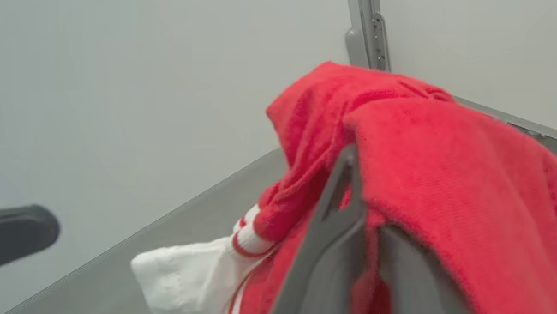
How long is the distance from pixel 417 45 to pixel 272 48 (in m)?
0.354

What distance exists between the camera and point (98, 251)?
76.6cm

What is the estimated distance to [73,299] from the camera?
2.351ft

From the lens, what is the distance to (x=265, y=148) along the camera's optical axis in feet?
2.882

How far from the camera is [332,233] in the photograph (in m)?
0.080

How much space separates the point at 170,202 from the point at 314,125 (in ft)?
2.358

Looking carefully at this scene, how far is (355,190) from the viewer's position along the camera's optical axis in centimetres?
8.9

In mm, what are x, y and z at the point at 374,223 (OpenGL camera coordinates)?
(19, -13, -80)

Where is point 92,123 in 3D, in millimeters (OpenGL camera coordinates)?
(-275, 52, -685)

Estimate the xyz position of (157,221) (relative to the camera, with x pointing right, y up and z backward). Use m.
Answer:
(-0.216, -0.117, -0.815)

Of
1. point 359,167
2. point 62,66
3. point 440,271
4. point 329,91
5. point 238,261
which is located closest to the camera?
point 440,271

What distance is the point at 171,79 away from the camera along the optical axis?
0.726 metres

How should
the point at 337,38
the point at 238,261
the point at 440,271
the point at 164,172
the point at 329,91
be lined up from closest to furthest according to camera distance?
1. the point at 440,271
2. the point at 329,91
3. the point at 238,261
4. the point at 164,172
5. the point at 337,38

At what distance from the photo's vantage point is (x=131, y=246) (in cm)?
77.8

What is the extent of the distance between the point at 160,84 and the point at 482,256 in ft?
2.300

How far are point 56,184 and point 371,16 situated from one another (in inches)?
28.06

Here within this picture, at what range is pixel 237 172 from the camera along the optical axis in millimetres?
863

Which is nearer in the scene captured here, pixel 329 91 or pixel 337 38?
pixel 329 91

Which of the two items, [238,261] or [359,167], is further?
[238,261]

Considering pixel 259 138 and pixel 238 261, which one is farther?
pixel 259 138

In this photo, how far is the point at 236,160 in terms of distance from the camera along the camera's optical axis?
85.0 cm

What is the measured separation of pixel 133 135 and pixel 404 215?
700mm

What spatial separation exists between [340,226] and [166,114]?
2.280 ft
